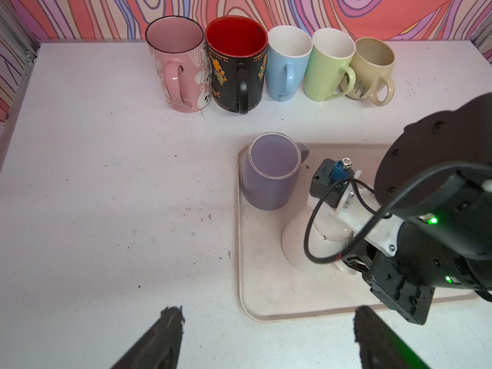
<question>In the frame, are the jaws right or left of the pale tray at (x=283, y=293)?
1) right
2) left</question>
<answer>2</answer>
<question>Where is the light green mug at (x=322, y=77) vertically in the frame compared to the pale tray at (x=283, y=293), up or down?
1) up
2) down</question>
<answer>1</answer>
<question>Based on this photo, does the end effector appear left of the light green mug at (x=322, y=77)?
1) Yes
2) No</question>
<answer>1</answer>
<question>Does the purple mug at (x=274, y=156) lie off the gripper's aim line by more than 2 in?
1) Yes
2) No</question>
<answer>2</answer>
